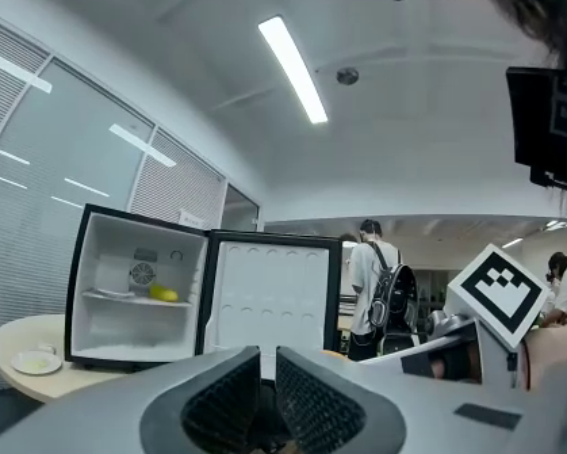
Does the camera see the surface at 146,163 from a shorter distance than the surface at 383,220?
yes
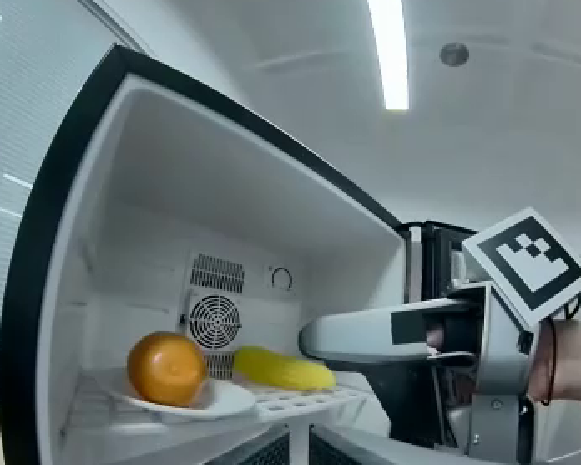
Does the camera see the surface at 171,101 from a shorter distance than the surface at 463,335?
no
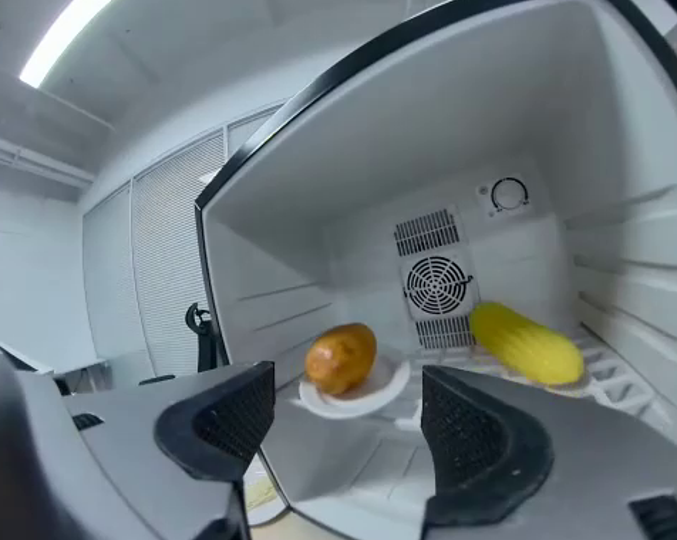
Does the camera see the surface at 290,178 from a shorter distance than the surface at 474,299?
yes
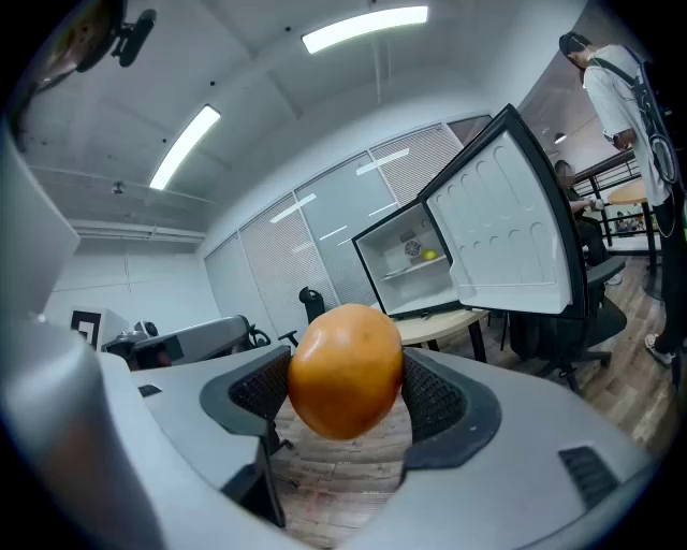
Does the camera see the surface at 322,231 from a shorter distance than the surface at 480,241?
no
